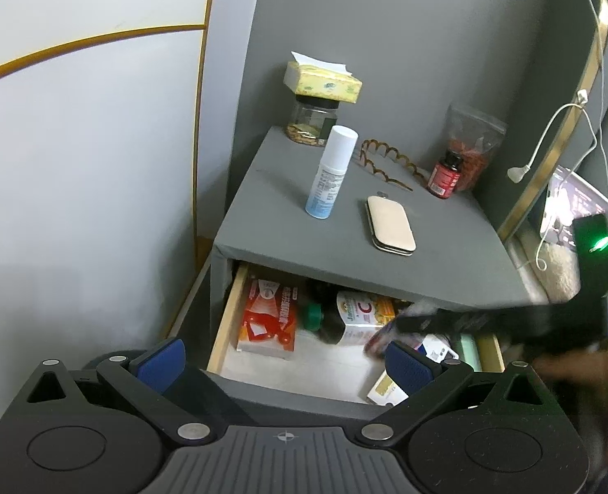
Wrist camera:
- Is the distance from the camera to the tissue pack at (324,82) smaller than the distance from the camera to the spot at (265,215)?
= No
- Give me the depth of the red box at (269,321). Give it in cm. Roughly is fine. Digits only.
= 41
- How far into the scene is the white spray bottle at (331,173), counting from the camera (cm)? Roughly is fine. Digits only.
= 38
- the depth at the spot at (409,275) (cm)? Roughly is fine. Digits only.
= 39
- For this image, determine the depth of the spot at (187,276). Give it in cm. Roughly is fine. Digits only.
= 70
